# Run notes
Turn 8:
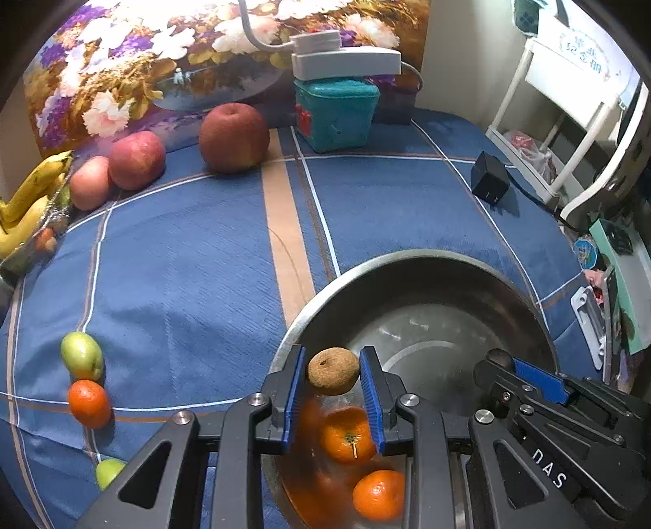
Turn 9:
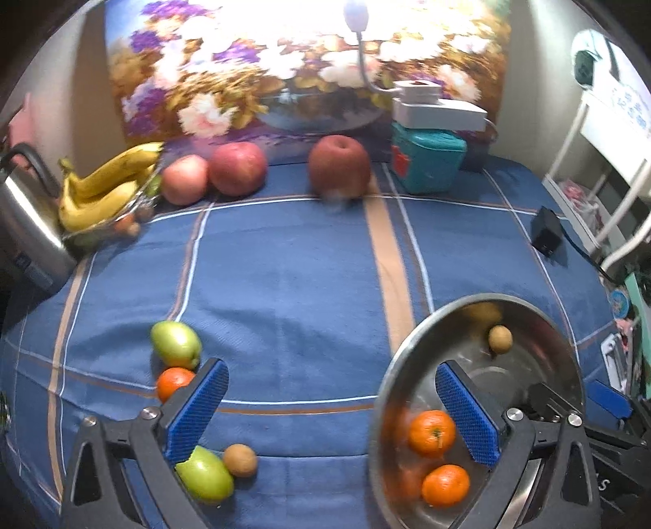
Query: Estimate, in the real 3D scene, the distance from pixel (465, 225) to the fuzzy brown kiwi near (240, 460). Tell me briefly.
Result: Around 332 mm, point to point.
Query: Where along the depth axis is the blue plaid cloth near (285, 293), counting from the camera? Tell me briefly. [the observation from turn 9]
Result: That's 220 mm.
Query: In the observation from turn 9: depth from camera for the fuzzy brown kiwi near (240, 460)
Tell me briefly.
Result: The depth is 136 mm.
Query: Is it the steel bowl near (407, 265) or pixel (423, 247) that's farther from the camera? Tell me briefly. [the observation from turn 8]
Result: That's pixel (423, 247).
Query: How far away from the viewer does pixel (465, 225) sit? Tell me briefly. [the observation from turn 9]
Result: The depth is 270 mm.
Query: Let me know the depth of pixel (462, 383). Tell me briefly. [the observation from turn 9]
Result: Around 86 mm.
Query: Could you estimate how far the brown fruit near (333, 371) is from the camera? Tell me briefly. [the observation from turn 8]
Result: 104 mm from the camera.
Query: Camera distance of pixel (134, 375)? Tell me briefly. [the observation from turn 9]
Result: Maybe 175 mm.
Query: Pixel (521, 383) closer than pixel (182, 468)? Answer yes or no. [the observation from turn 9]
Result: No
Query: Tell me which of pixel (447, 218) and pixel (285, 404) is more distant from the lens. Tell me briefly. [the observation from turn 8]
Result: Farther: pixel (447, 218)
